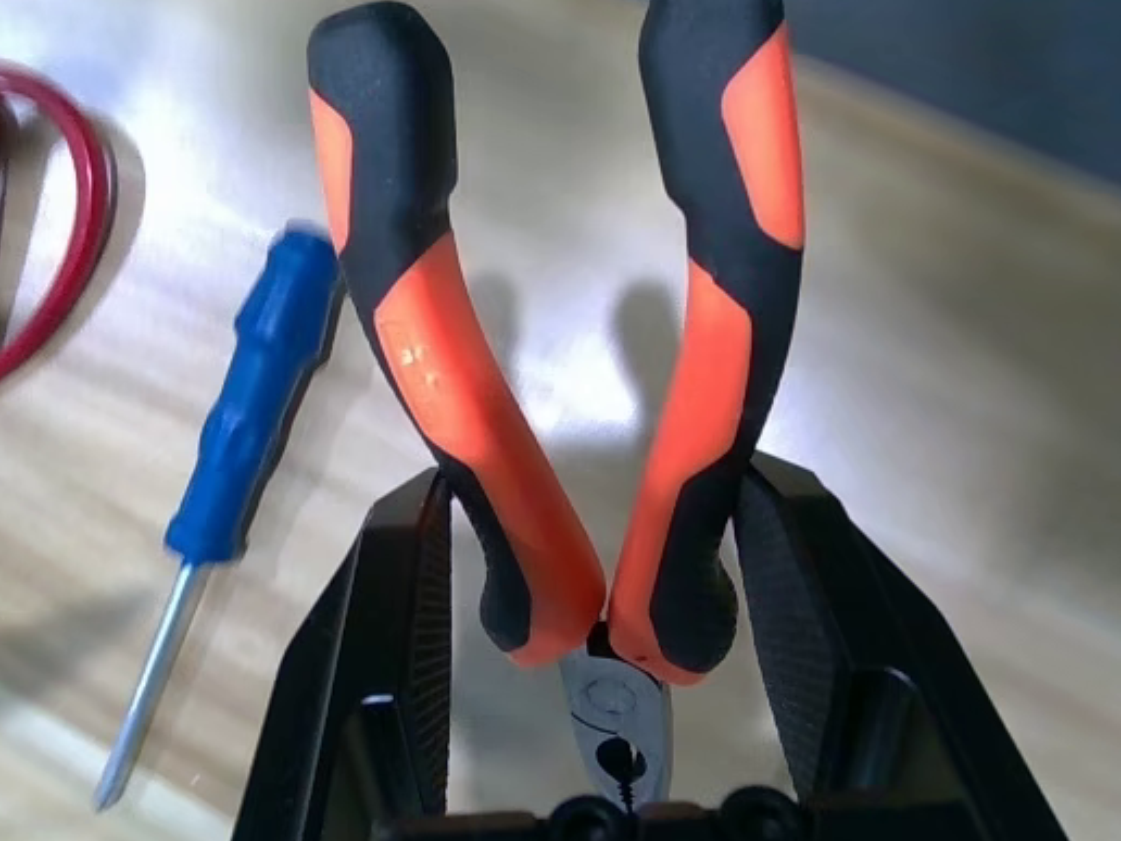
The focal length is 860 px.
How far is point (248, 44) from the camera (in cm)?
24.8
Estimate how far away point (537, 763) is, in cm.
22.3
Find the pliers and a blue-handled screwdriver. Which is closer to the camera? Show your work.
Pliers: at (715, 57), depth ≈ 8.7 cm
Blue-handled screwdriver: at (285, 318), depth ≈ 22.7 cm
Comparison: 8.7 < 22.7
Closer: pliers
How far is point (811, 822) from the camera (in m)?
0.064
